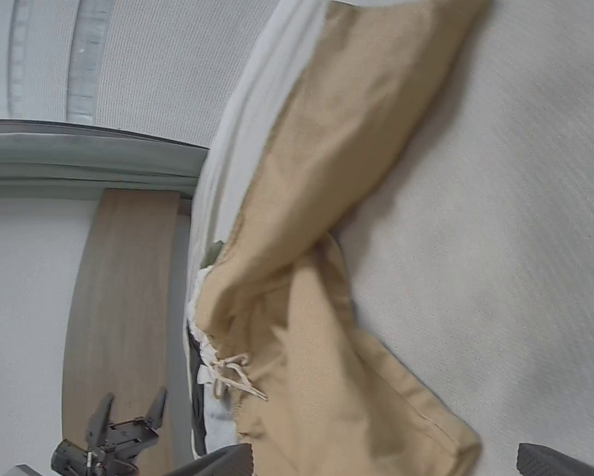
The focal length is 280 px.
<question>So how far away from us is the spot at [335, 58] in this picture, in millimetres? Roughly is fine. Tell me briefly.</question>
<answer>Close to 261 mm.</answer>
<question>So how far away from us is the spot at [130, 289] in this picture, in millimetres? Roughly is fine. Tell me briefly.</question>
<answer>Close to 1122 mm.</answer>
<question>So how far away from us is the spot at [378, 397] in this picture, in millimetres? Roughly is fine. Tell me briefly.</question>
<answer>Close to 117 mm.</answer>
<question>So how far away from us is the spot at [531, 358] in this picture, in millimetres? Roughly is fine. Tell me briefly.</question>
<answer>Close to 67 mm.</answer>
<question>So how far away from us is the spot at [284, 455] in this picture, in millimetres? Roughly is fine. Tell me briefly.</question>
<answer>Close to 232 mm.</answer>
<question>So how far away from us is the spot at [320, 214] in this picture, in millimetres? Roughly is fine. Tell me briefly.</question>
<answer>Close to 173 mm.</answer>
